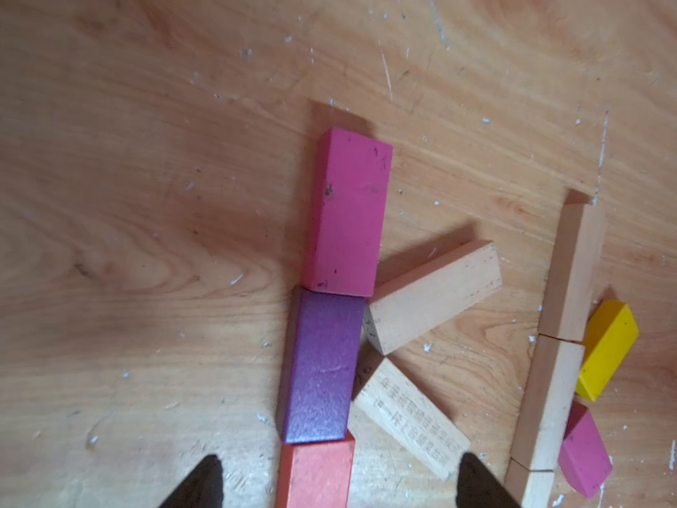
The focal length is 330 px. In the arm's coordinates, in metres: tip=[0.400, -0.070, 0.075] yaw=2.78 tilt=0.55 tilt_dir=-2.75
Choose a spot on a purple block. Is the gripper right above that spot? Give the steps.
Purple block: pixel (322, 367)
Spot straight below the gripper: (296, 405)
Error right in the image ≈ 0.012 m
Error up in the image ≈ 0.014 m
Image right, in the arm's axes = (cos(yaw), sin(yaw)) = (cos(2.78), sin(2.78)) = (-0.935, 0.354)
Image up, in the arm's axes = (-sin(yaw), cos(yaw)) = (-0.354, -0.935)
Move = error right × image right + error up × image up = 0.012 × (-0.935, 0.354) + 0.014 × (-0.354, -0.935) = (-0.016, -0.009) m
Target = tip + move = (0.400, -0.070) + (-0.016, -0.009) = (0.384, -0.079) m
Length of the move = √((-0.016)² + (-0.009)²) = 0.018 m
Lined up (within 0.02 m)? 0.018 < 0.02, so yes
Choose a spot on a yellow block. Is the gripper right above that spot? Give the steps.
Yellow block: pixel (606, 351)
Spot straight below the gripper: (296, 405)
Error right in the image ≈ 0.207 m
Error up in the image ≈ -0.005 m, ignoring height (the point only appears above the landing spot because of the viewpoint)
Image right, in the arm's axes = (cos(yaw), sin(yaw)) = (cos(2.78), sin(2.78)) = (-0.935, 0.354)
Image up, in the arm's axes = (-sin(yaw), cos(yaw)) = (-0.354, -0.935)
Move = error right × image right + error up × image up = 0.207 × (-0.935, 0.354) + (-0.005) × (-0.354, -0.935) = (-0.192, 0.078) m
Target = tip + move = (0.400, -0.070) + (-0.192, 0.078) = (0.208, 0.008) m
Length of the move = √((-0.192)² + 0.078²) = 0.207 m
Lined up (within 0.02 m)? 0.207 ≥ 0.02, so no
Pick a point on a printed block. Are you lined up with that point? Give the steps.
Printed block: pixel (409, 417)
Spot straight below the gripper: (296, 405)
Error right in the image ≈ 0.054 m
Error up in the image ≈ -0.015 m
Image right, in the arm's axes = (cos(yaw), sin(yaw)) = (cos(2.78), sin(2.78)) = (-0.935, 0.354)
Image up, in the arm's axes = (-sin(yaw), cos(yaw)) = (-0.354, -0.935)
Move = error right × image right + error up × image up = 0.054 × (-0.935, 0.354) + (-0.015) × (-0.354, -0.935) = (-0.045, 0.033) m
Target = tip + move = (0.400, -0.070) + (-0.045, 0.033) = (0.355, -0.037) m
Length of the move = √((-0.045)² + 0.033²) = 0.056 m
Lined up (within 0.02 m)? 0.056 ≥ 0.02, so no
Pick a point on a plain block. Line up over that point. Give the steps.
Plain block: pixel (434, 297)
Spot straight below the gripper: (296, 405)
Error right in the image ≈ 0.067 m
Error up in the image ≈ 0.038 m
Image right, in the arm's axes = (cos(yaw), sin(yaw)) = (cos(2.78), sin(2.78)) = (-0.935, 0.354)
Image up, in the arm's axes = (-sin(yaw), cos(yaw)) = (-0.354, -0.935)
Move = error right × image right + error up × image up = 0.067 × (-0.935, 0.354) + 0.038 × (-0.354, -0.935) = (-0.076, -0.012) m
Target = tip + move = (0.400, -0.070) + (-0.076, -0.012) = (0.324, -0.082) m
Length of the move = √((-0.076)² + (-0.012)²) = 0.077 m
Lined up before moving (within 0.02 m)? 0.077 ≥ 0.02, so no
